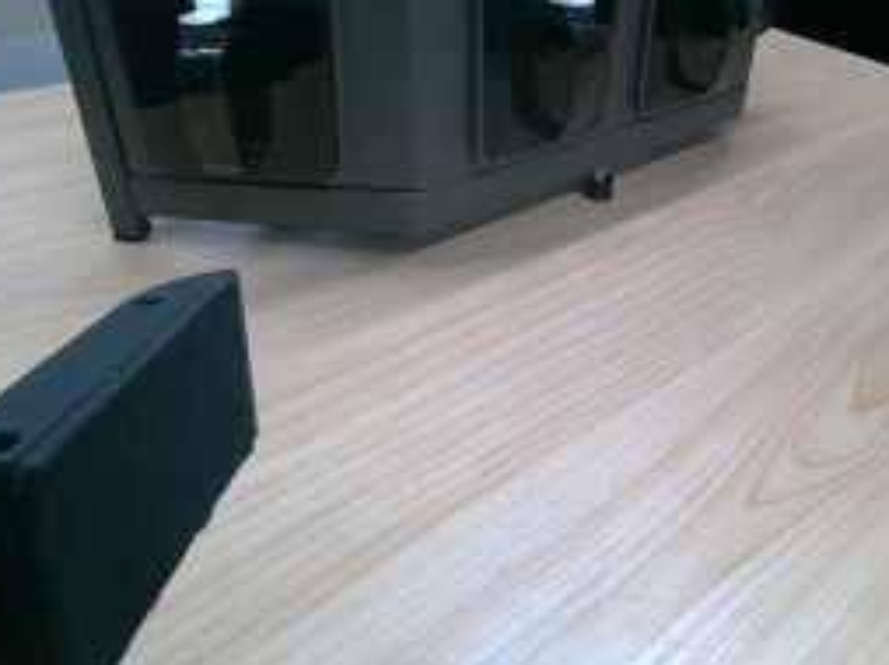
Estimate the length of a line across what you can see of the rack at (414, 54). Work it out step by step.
True span ~ 40.5 cm
Edge pixels: (61, 35), (761, 35)
Span in pixels = 761 - 61 = 700 px
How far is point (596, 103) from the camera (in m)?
0.427
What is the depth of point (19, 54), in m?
1.461
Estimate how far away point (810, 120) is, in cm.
64.4
